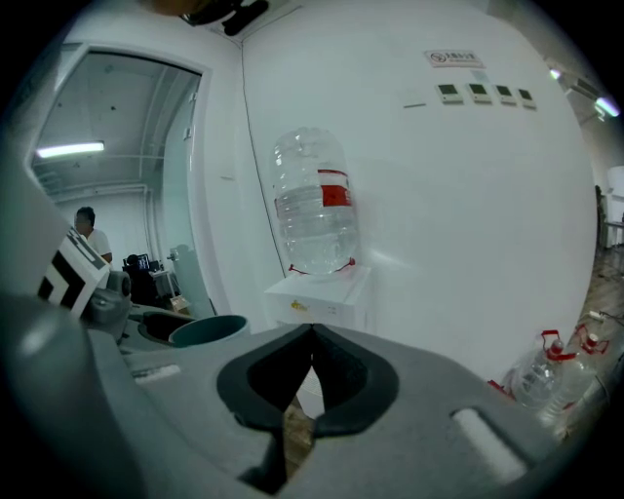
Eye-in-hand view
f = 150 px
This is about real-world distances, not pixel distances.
Input: What distance separates point column 408, row 212 from point column 242, row 284? Roughly is fine.
Output: Just about 97 cm.
Input: What distance separates point column 283, row 255 from point column 289, row 305? Roughly is fine.
Output: Just about 39 cm.
Input: What distance separates point column 241, row 146 from point column 337, row 287? Roughly is fine.
Output: Just about 102 cm.
Input: camera to point column 242, row 284 distance pls
Roughly is fine.
Output: Point column 242, row 284 sits about 88 cm away.
Input: depth from camera for point column 241, row 146
Roughly is fine.
Output: Depth: 79 cm.
Input: Point column 337, row 287 vs point column 273, row 211: is the first one nearer the camera? True or false?
Output: true
Input: Is it point column 408, row 212 or point column 283, row 255 that's farther from the camera?
Output: Probably point column 283, row 255.
